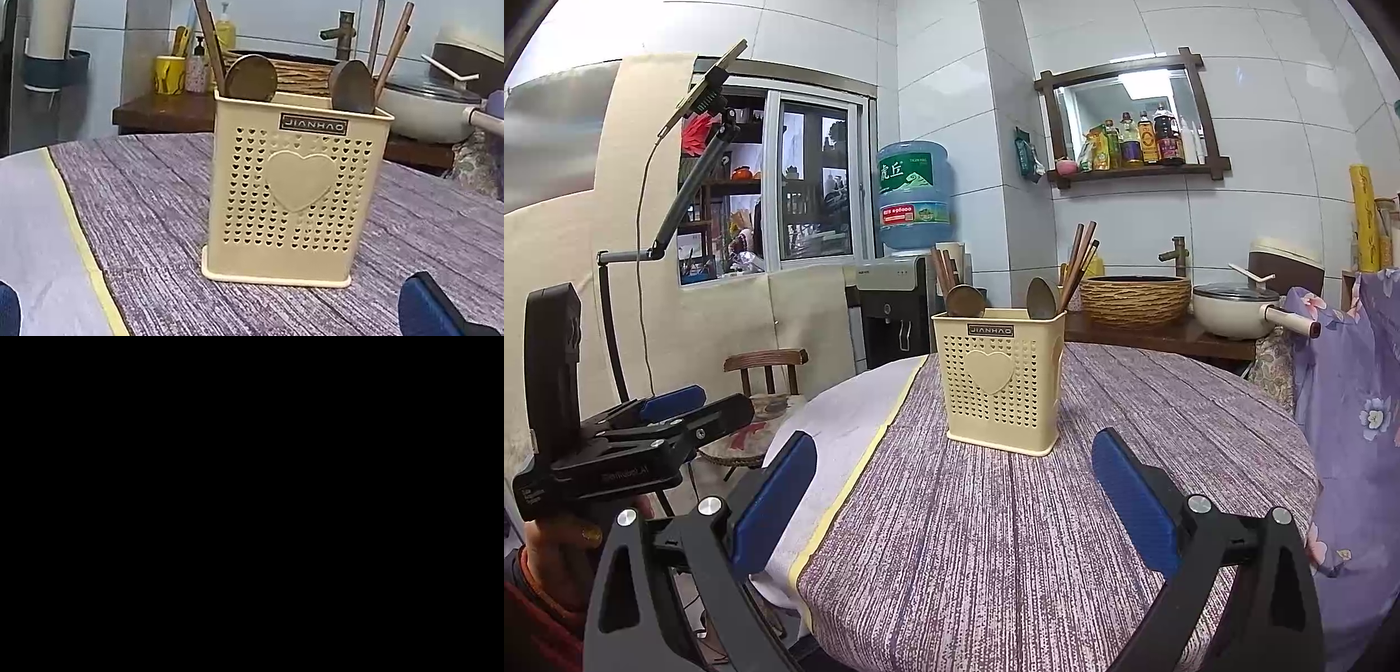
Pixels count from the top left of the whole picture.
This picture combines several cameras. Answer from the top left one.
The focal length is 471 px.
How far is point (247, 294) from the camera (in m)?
0.36
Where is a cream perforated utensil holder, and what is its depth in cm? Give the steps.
Position in the image: (296, 206)
Opposite edges: (211, 182), (371, 196)
Span in pixels = sqrt((371 - 211)^2 + (196 - 182)^2) = 161 px
True span ≈ 12.9 cm
Depth = focal length * true span / span in pixels = 471 * 12.9 / 161 = 37.7 cm
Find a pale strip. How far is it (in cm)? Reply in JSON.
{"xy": [28, 232], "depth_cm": 41.7}
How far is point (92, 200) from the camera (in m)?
0.51
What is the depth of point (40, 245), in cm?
39.6
